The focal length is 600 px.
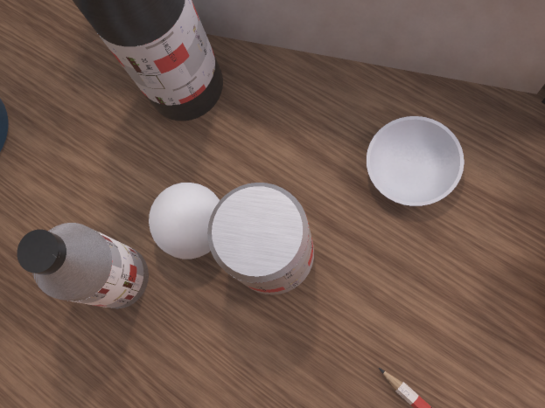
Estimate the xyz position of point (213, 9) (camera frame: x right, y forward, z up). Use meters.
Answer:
(-0.053, 0.542, 0.178)

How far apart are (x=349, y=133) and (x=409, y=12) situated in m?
0.124

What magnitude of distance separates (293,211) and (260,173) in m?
0.132

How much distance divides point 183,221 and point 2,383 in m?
0.238

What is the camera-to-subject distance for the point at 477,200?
529mm

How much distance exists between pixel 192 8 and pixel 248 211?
163 millimetres

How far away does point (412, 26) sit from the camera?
19.23 inches

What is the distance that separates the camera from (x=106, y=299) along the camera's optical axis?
47.8 centimetres

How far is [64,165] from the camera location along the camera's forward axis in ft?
1.897

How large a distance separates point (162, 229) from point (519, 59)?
1.051 feet

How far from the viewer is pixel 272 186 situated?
17.26 inches

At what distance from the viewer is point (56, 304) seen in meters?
0.546

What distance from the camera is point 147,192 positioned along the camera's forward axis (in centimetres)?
56.2

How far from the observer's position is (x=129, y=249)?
1.688 feet

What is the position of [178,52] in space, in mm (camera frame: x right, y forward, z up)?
(-73, 460, 117)

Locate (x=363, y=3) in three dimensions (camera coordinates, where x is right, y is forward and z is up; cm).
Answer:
(7.1, 47.4, 15.7)

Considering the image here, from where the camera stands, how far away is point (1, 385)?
53.4 centimetres
